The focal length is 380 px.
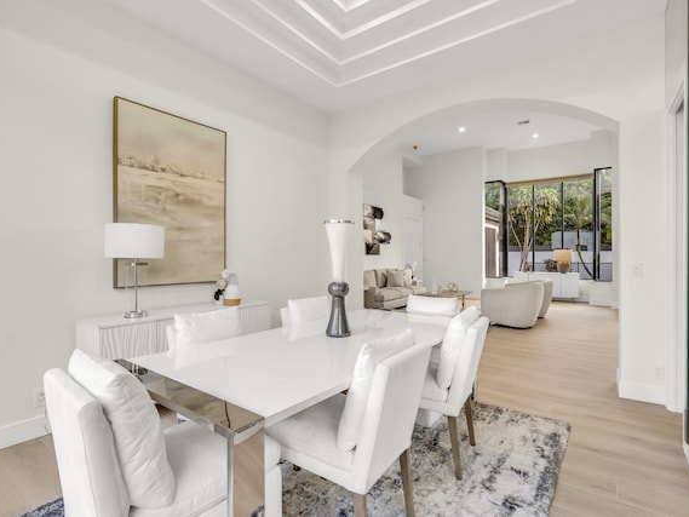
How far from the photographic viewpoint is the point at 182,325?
202 cm

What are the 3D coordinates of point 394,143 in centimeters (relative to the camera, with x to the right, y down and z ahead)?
(60, -140, 462)

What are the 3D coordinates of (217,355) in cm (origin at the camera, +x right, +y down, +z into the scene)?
(-61, 47, 181)

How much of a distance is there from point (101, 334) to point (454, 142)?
7.93 meters

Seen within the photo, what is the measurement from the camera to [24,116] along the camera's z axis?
232 centimetres

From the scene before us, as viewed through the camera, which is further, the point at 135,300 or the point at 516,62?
the point at 516,62

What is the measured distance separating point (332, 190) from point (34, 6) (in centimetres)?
319

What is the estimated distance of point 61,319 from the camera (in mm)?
2470

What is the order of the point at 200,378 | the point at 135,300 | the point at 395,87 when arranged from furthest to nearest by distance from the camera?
the point at 395,87, the point at 135,300, the point at 200,378

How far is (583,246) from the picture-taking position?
9.01m

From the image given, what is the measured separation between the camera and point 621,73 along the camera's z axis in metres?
3.10

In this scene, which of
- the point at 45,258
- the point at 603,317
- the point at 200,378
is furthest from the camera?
the point at 603,317

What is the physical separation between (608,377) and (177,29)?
484cm

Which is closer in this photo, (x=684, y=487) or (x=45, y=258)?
(x=684, y=487)

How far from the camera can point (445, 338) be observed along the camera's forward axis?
197 cm

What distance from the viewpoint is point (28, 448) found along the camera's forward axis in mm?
2219

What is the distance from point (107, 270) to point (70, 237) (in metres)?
0.33

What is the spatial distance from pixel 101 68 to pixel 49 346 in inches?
77.4

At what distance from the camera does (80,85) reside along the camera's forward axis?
8.42 ft

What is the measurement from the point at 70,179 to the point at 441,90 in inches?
135

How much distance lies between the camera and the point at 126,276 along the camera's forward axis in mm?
2792

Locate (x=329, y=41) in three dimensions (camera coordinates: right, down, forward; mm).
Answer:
(-138, -2012, 3511)

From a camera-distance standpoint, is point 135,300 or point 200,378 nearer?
point 200,378
